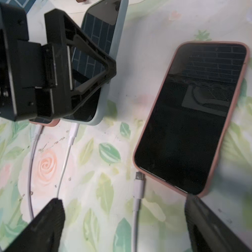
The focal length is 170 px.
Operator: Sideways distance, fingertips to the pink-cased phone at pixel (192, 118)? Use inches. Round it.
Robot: right: 3 inches
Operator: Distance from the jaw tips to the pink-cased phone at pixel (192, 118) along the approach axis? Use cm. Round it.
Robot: 8 centimetres
